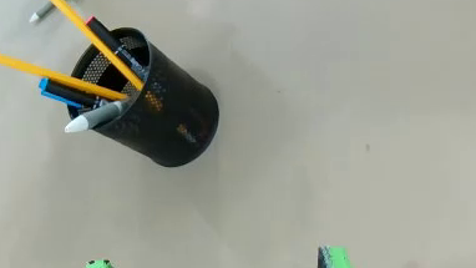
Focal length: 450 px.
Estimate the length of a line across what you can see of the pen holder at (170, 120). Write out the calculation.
Actual size ≈ 12.6 cm
Opposite edges: (83, 53), (202, 151)
Size in pixels = √((202 - 83)² + (151 - 53)²) = 154 px
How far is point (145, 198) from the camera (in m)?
0.394
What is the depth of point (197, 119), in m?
0.354
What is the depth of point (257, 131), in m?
0.358
